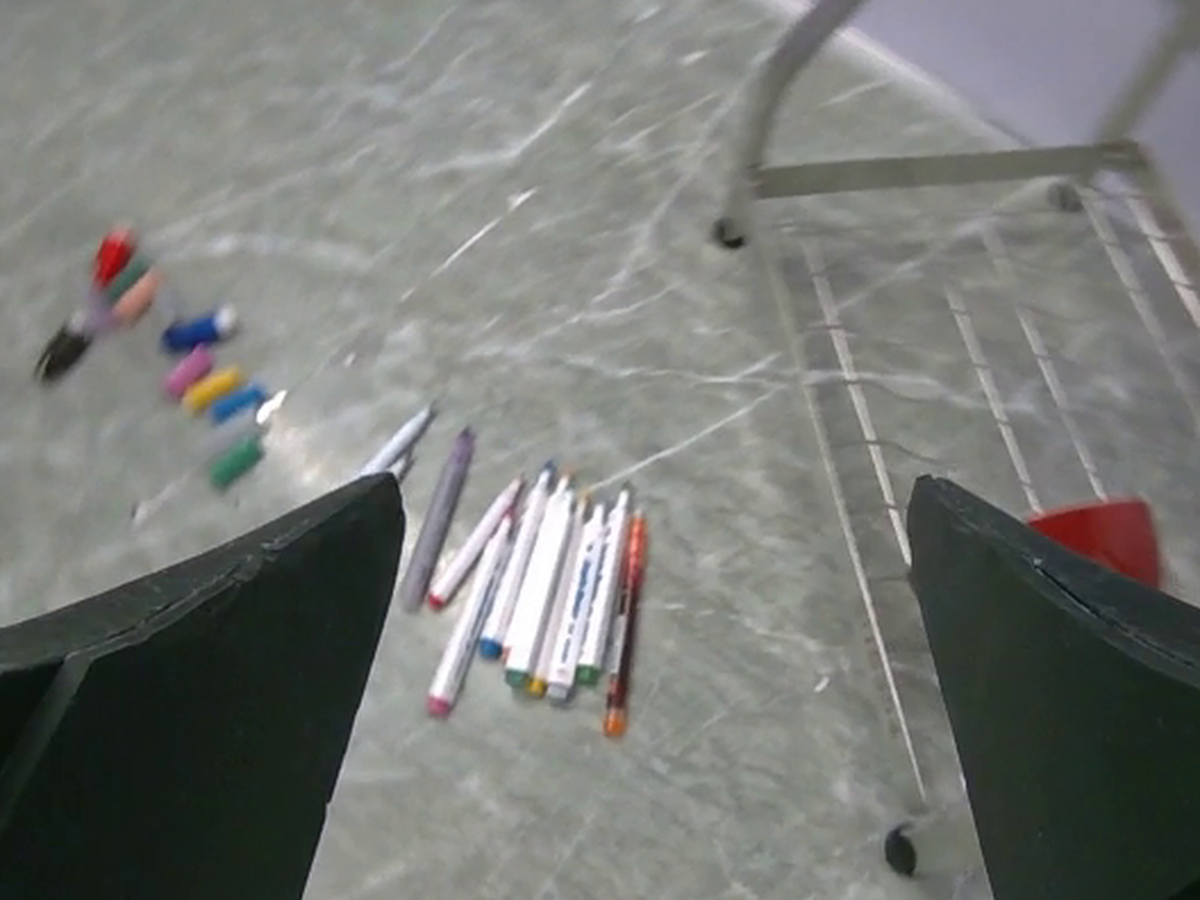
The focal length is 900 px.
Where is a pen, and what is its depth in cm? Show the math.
Position in the image: (451, 480)
Opposite edges: (405, 610), (470, 431)
Apparent size = √((470 − 405)² + (610 − 431)²) = 190 px
Physical size ≈ 10.5 cm
Distance = focal length × physical size / apparent size = 900 × 10.5 / 190 = 49.7 cm
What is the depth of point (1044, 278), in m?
0.623
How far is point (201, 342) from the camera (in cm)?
52.4
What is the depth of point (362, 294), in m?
0.558
